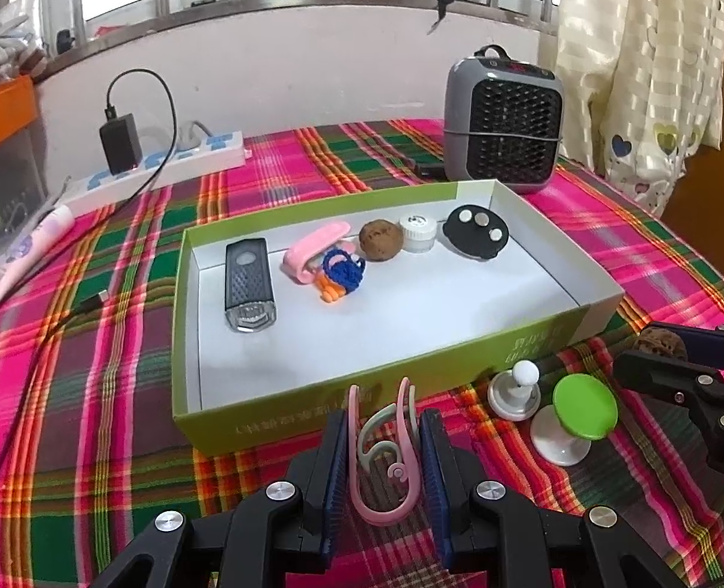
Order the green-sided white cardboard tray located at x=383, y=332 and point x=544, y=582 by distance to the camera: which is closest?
Point x=544, y=582.
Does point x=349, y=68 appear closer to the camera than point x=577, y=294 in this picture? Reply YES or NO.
NO.
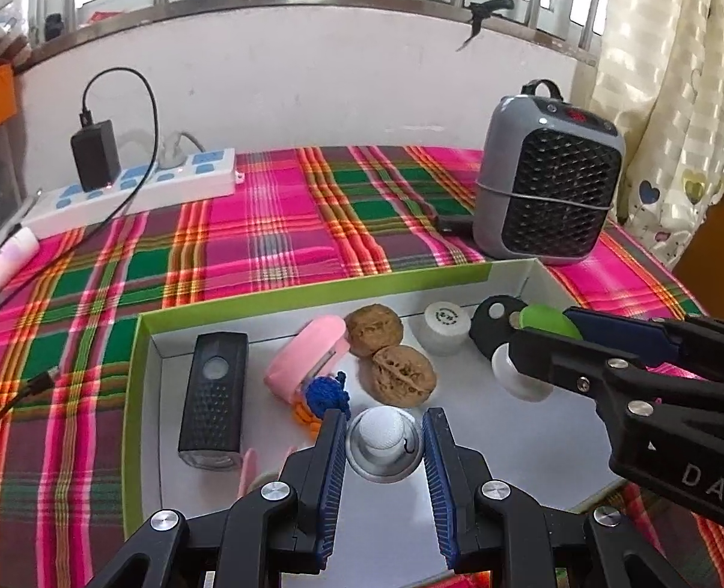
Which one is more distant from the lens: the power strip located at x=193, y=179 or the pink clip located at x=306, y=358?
The power strip.
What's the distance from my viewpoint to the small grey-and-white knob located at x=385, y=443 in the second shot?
0.094 metres.
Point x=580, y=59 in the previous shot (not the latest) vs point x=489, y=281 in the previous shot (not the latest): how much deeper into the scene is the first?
0.283 metres.
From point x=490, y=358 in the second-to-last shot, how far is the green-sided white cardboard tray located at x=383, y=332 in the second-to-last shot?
0.061 metres.
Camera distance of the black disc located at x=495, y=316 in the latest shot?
0.199 metres.
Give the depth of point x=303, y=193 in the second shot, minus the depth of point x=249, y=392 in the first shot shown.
0.174 metres.
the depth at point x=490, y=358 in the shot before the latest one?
0.162 metres.
